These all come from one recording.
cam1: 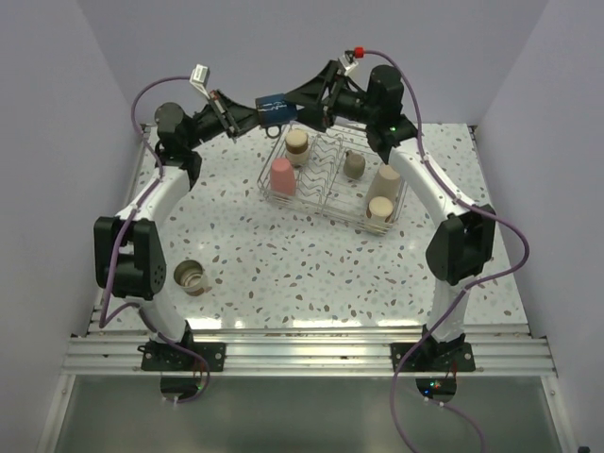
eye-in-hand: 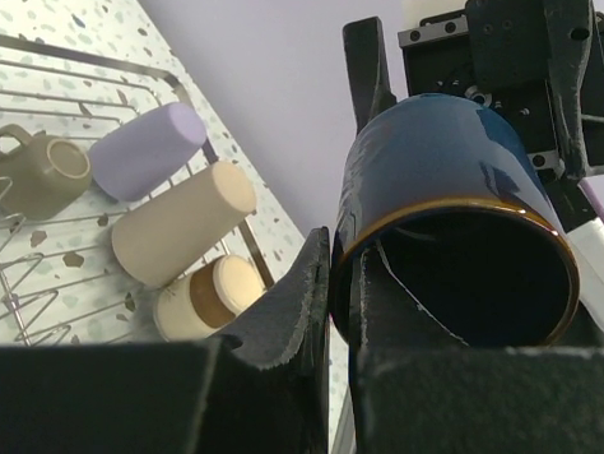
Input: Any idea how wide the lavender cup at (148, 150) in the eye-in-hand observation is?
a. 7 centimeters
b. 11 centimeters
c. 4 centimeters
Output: a.
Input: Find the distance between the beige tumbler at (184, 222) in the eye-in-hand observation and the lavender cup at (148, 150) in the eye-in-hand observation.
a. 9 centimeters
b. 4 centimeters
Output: a.
